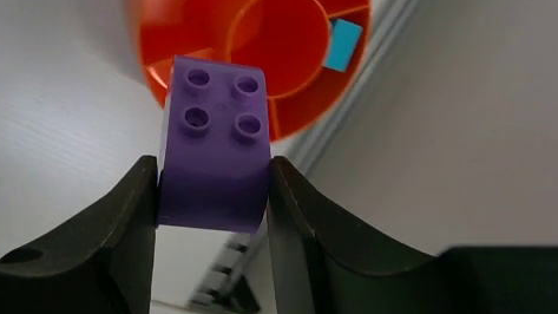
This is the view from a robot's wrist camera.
Which horizontal direction does the tiny blue tile take toward the small purple brick at pixel (216,133) in this image, right or left?
Answer:
Left.
Does the tiny blue tile need to move down or up in the image so that it reaches the small purple brick at pixel (216,133)?
Answer:
Down.
Is the small purple brick at pixel (216,133) less wide than 0.02 meters?
Answer:
No.
In this wrist-camera image, is the small purple brick at pixel (216,133) farther from the camera than the tiny blue tile or closer to it?
Answer:
Closer.
